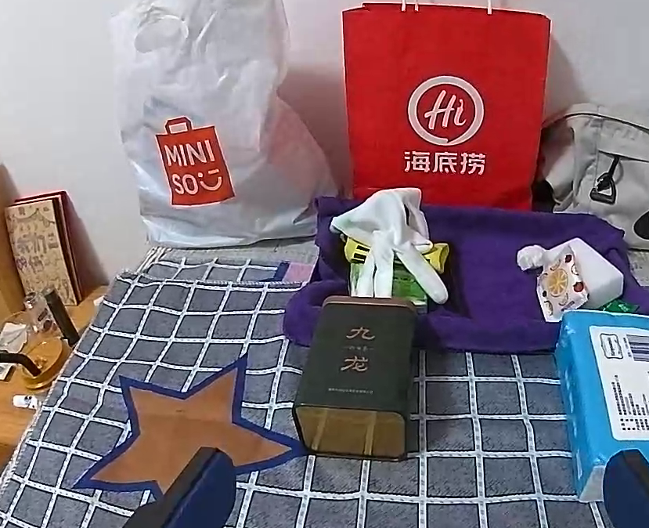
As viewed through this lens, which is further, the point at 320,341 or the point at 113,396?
the point at 113,396

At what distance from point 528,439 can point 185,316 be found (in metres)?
0.36

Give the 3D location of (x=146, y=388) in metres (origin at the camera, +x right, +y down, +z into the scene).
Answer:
(-0.170, 0.109, 0.419)

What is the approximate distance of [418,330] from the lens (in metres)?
0.42

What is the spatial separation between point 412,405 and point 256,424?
0.429 feet

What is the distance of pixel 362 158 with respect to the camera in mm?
579

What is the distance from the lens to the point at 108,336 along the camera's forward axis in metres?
0.49

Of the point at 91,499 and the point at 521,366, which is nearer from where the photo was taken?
the point at 91,499

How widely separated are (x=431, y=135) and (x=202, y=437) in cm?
40.2

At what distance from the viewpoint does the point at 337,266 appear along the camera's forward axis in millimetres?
496

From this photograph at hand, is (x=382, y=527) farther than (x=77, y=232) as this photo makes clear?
No

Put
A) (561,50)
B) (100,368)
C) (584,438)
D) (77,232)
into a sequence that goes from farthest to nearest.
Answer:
(77,232) > (561,50) > (100,368) > (584,438)

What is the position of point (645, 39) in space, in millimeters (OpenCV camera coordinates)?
(422, -334, 508)

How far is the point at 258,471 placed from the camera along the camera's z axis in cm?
34.3

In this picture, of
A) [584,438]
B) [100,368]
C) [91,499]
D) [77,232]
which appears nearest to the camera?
[584,438]

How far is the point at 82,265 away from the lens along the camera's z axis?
0.90 meters

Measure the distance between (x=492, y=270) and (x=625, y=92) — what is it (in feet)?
1.16

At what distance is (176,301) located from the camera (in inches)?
20.59

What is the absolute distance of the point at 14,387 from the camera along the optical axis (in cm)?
66.2

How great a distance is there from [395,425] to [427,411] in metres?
0.07

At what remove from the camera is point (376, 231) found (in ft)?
1.58

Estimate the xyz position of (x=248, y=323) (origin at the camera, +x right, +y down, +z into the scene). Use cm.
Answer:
(-7.8, 5.9, 48.3)
